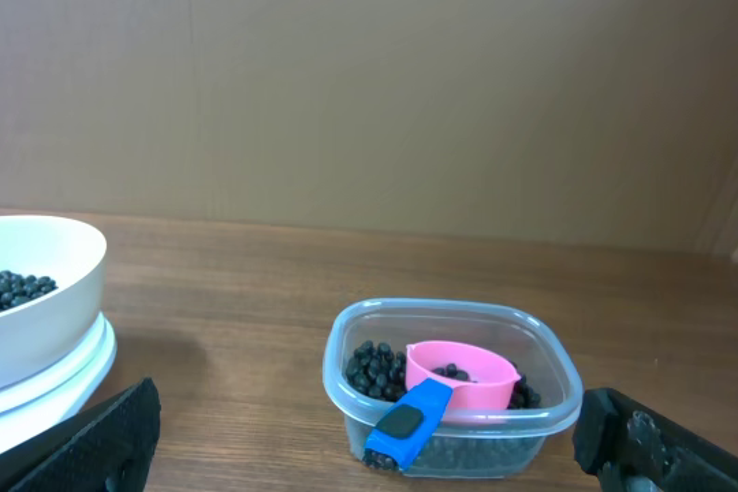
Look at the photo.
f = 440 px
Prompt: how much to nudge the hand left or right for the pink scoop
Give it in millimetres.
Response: 64 mm right.

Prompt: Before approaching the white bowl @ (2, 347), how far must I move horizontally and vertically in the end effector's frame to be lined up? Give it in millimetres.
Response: 218 mm left, 89 mm down.

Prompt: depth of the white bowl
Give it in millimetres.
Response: About 255 mm.

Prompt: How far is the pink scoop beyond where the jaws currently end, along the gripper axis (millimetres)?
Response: About 132 mm.

